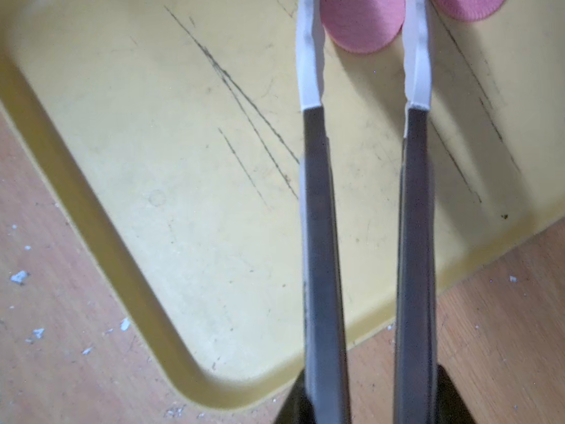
Out of the yellow tray located at <185, 160> and the pink cookie located at <362, 5>, the one further from the camera is the yellow tray.
The depth of the surface at <1, 22> is 19.5 cm.
Out of the surface at <451, 399> and the surface at <191, 133>, the one further from the camera is the surface at <191, 133>.
